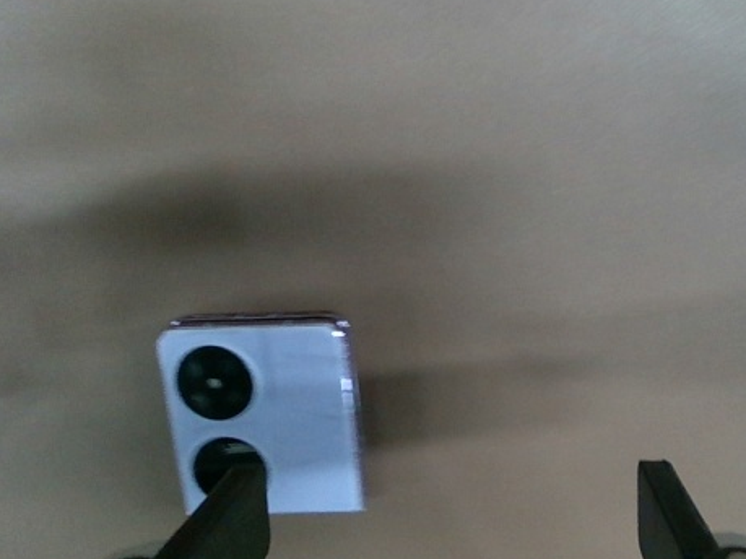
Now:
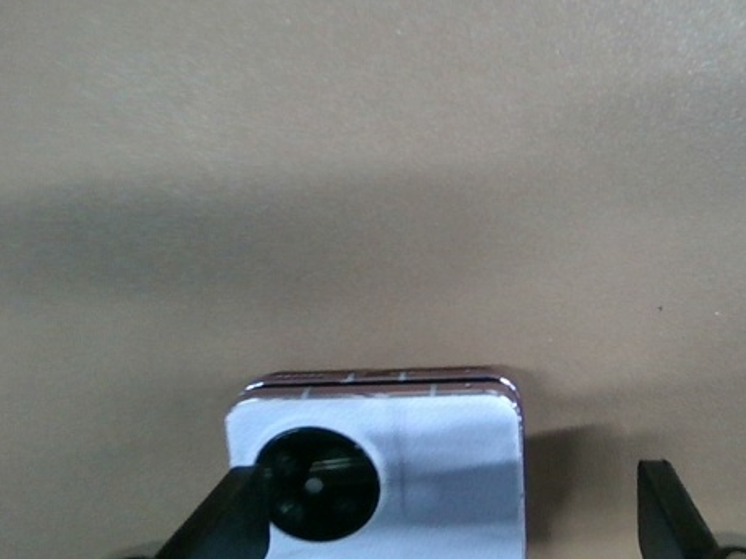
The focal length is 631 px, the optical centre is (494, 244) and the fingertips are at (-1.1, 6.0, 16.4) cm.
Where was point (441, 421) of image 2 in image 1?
[294, 343]
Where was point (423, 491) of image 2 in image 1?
[285, 388]
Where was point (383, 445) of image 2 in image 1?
[257, 358]
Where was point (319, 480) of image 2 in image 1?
[217, 379]
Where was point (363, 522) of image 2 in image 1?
[246, 408]
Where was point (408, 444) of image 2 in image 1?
[274, 358]
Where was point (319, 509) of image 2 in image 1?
[217, 398]
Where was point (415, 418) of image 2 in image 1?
[278, 341]
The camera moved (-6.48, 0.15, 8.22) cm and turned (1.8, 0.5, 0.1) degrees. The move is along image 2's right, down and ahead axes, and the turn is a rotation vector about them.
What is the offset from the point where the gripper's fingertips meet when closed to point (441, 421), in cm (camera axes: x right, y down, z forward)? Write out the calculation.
In image 1: (294, 343)
Lens distortion: small
Without the rotation = (294, 343) rotated by (-1.8, -0.5, -0.1) degrees = (287, 364)
Disparity in x = 287 − 441 = -154 px
Pixels from centre = 287 − 494 = -207 px
Depth = (focal length × move right − pixels from centre × move ahead) ÷ disparity = (631 × (-6.48) − (-207) × 8.22) ÷ (-154) = (-4088.88 − (-1701.54)) ÷ (-154) = -2387.34 ÷ (-154) = 15.5 cm
Right of the camera = (x − centre x) × depth ÷ focal length = (441 − 494) × 15.5 ÷ 631 = -1.3 cm
Down from the camera = (y − centre y) × depth ÷ focal length = (421 − 244) × 15.5 ÷ 631 = 4.3 cm
Offset = (right, down, depth) − fingertips = (-1.3, 4.3, 15.5) − (-1.1, 6.0, 16.4) = (-0.2, -1.7, -0.9) cm
Would the fingertips close on that exact spot? maybe
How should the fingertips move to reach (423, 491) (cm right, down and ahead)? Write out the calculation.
In image 1: (285, 388)
Lens distortion: small
Without the rotation = (285, 388) rotated by (-1.8, -0.5, -0.1) degrees = (277, 410)
Disparity in x = 277 − 423 = -146 px
Pixels from centre = 277 − 494 = -217 px
Depth = (focal length × move right − pixels from centre × move ahead) ÷ disparity = (631 × (-6.48) − (-217) × 8.22) ÷ (-146) = (-4088.88 − (-1783.74)) ÷ (-146) = -2305.14 ÷ (-146) = 15.8 cm
Right of the camera = (x − centre x) × depth ÷ focal length = (423 − 494) × 15.8 ÷ 631 = -1.8 cm
Down from the camera = (y − centre y) × depth ÷ focal length = (491 − 244) × 15.8 ÷ 631 = 6.2 cm
Offset = (right, down, depth) − fingertips = (-1.8, 6.2, 15.8) − (-1.1, 6.0, 16.4) = (-0.7, 0.2, -0.6) cm
Would the fingertips close on that exact spot? yes
